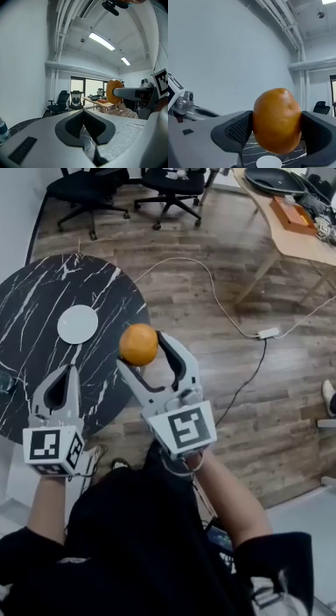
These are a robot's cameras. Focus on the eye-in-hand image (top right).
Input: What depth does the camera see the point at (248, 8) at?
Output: Approximately 108.8 cm.
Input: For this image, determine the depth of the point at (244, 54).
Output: Depth: 107.5 cm.
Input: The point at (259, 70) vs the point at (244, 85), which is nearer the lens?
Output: That would be the point at (244, 85).
